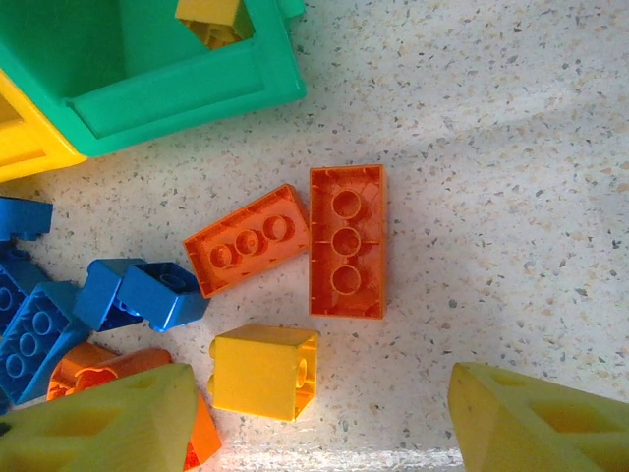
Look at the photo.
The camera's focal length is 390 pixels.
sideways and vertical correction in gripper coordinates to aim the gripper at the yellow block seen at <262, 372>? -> Left: 0.024m / down: 0.049m
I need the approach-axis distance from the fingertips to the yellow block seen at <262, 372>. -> 0.052m
